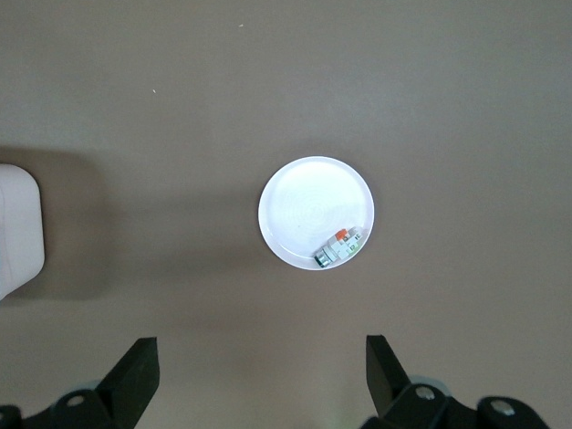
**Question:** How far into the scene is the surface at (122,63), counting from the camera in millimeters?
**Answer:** 541 millimetres

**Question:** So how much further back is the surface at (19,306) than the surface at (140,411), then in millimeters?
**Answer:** 491 millimetres

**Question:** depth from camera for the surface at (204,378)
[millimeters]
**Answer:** 641 millimetres

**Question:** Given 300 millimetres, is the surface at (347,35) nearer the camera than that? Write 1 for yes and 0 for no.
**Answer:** 0

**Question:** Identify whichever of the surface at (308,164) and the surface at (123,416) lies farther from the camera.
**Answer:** the surface at (308,164)

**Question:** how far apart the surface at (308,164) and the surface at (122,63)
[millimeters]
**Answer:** 328 millimetres

